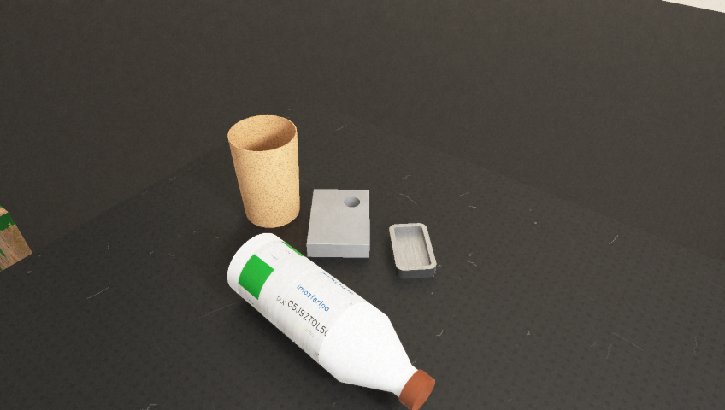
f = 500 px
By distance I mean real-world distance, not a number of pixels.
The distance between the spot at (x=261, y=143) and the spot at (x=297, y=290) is 222 mm.
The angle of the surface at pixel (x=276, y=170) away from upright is 2 deg.
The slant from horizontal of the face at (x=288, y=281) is 18 deg.
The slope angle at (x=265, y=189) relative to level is 88 deg.
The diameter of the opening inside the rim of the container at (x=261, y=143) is 71 mm.
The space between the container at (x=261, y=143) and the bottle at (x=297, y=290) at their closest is 63 mm.
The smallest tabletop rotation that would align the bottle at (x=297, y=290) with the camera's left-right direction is 42 deg.
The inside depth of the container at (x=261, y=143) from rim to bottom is 107 mm.
